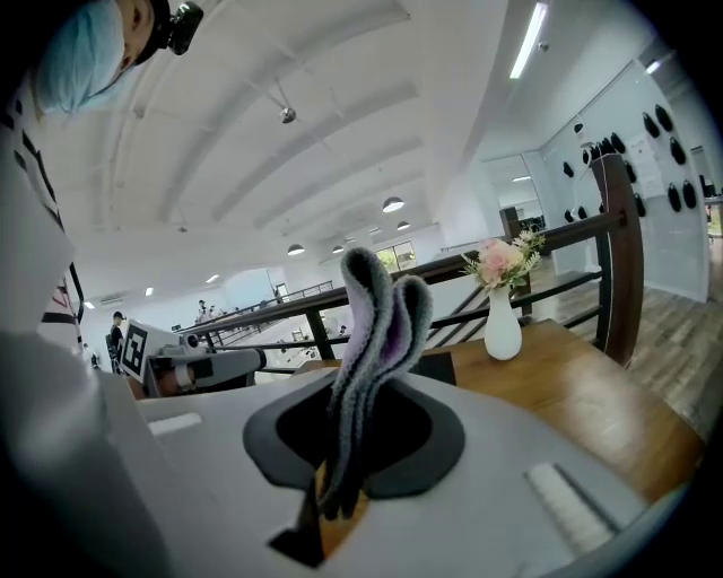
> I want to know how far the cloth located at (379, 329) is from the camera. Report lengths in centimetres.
7.3
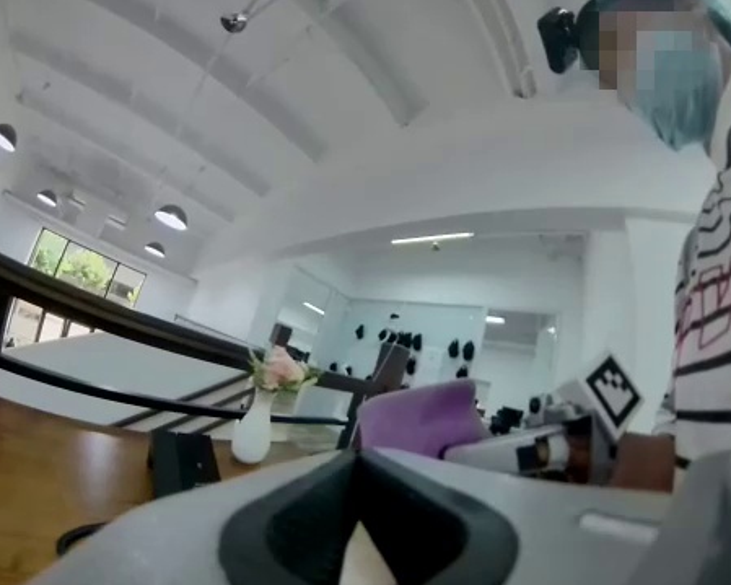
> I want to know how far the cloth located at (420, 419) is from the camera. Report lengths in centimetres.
19.3
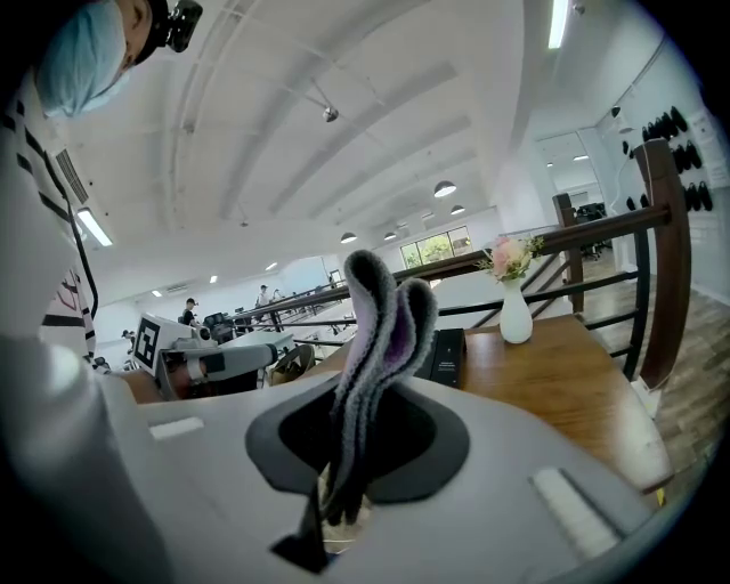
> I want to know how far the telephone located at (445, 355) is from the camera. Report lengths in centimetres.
51.1
